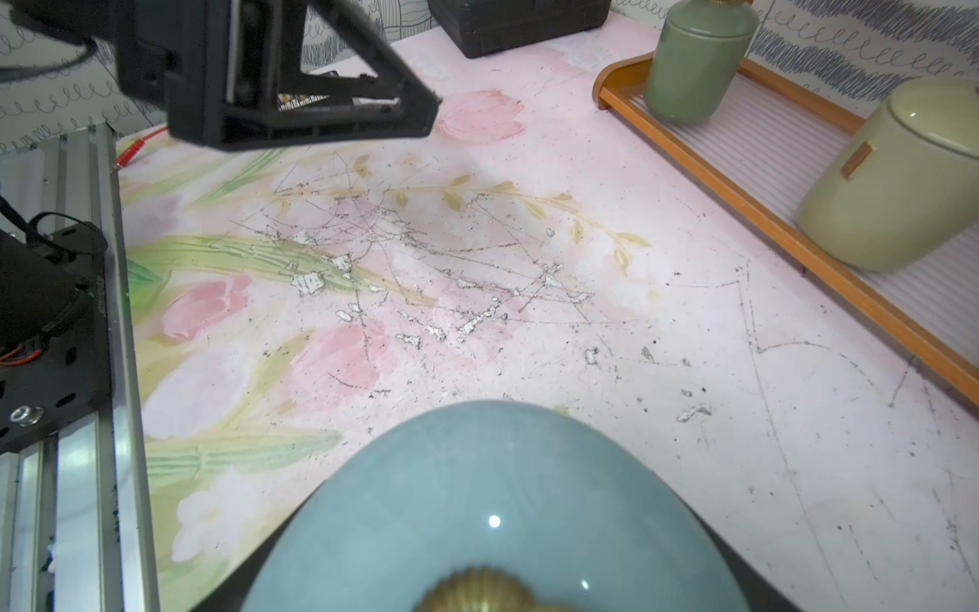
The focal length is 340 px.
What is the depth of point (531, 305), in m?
0.26
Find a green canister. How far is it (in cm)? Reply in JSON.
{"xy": [709, 28], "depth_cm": 28.7}
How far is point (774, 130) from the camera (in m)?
0.34
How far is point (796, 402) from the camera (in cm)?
21.2
